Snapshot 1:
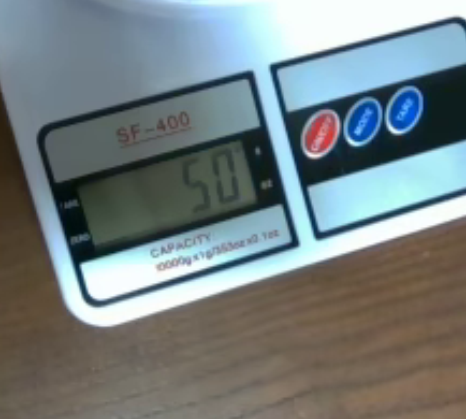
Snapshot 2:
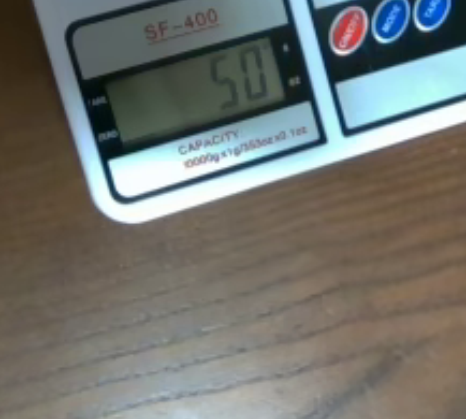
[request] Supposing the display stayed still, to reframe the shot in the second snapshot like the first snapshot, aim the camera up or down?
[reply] up
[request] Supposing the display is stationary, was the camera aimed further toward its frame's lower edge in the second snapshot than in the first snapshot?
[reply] yes
